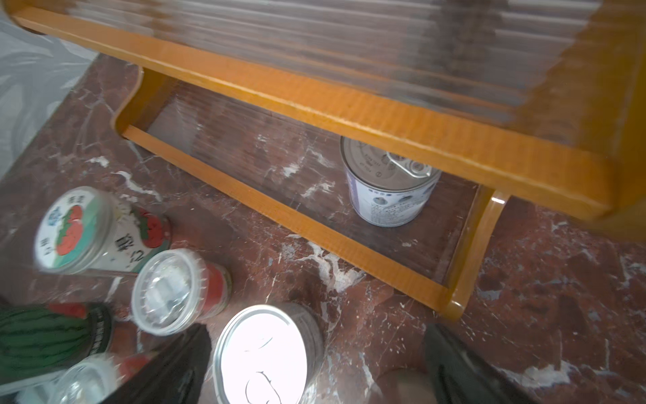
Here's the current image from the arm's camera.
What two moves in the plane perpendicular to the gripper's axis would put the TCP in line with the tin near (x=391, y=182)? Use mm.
The gripper should go 48 mm to the right and 33 mm up.
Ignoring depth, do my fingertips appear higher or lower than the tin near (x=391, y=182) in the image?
The fingertips are lower in the image.
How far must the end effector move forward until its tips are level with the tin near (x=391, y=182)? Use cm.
7.5 cm along the approach axis.
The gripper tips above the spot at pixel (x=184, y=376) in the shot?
Yes.
